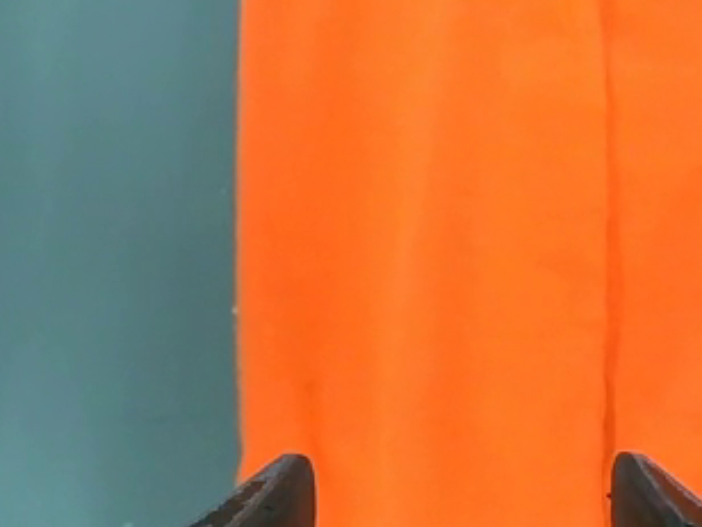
(1) What distance separates the orange strip at <441, 208> from the camera in centimetres? A rough figure will do. Write numbers in words.
Solution: thirty-two centimetres
(2) Range to the spot at pixel <124, 354> in centimetres? A rough figure will do. Write numbers in words.
Solution: thirty-six centimetres
(3) Given 60 centimetres, is the spot at pixel <605, 106> nearer the camera than that? (yes/no)
Solution: yes
(4) Looking at this photo, is the spot at pixel <19, 144> or the spot at pixel <548, 35> farther from where the picture was taken?
Solution: the spot at pixel <19, 144>
